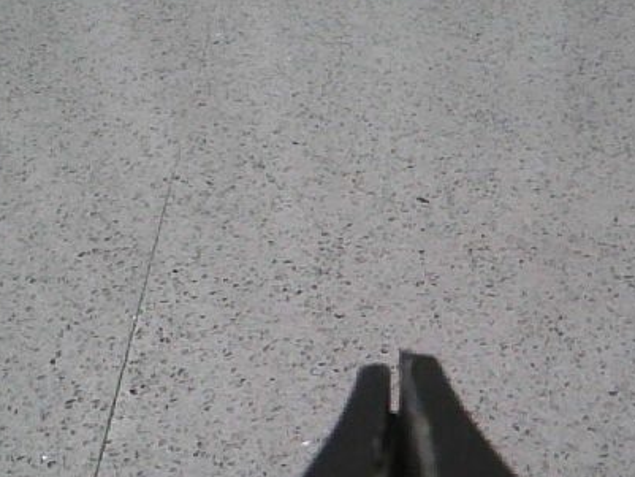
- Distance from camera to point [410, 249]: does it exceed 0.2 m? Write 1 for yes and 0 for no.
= 1
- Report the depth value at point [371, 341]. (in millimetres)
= 312
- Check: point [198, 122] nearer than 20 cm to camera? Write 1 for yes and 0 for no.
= 0
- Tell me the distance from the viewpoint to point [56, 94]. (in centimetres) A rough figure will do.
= 45
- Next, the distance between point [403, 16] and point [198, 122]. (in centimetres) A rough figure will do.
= 15
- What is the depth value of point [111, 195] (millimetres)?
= 387
